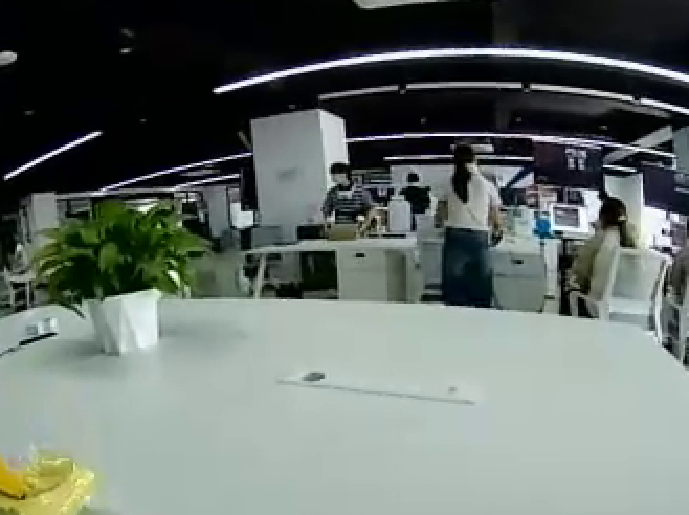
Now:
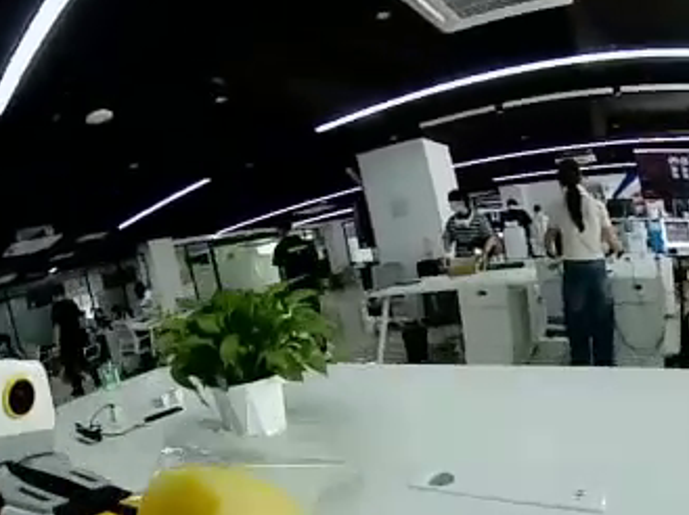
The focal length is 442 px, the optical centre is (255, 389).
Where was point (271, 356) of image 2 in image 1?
[148, 268]
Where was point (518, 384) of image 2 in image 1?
[396, 314]
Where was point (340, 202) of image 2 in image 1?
[227, 166]
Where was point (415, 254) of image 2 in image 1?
[296, 219]
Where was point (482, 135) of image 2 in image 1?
[381, 113]
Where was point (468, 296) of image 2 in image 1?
[345, 257]
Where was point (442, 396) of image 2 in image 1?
[314, 322]
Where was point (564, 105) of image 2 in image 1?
[469, 95]
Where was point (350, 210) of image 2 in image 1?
[237, 175]
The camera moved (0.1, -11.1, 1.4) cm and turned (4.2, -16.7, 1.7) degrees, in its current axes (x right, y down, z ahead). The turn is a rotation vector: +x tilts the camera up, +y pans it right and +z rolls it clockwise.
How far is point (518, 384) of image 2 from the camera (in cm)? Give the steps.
Match in image 1: (396, 314)
Lens distortion: too large to triangulate
Estimated depth ≈ 91.2 cm
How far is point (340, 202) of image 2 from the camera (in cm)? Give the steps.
Match in image 1: (227, 166)
Lens distortion: too large to triangulate
Estimated depth ≈ 559.2 cm
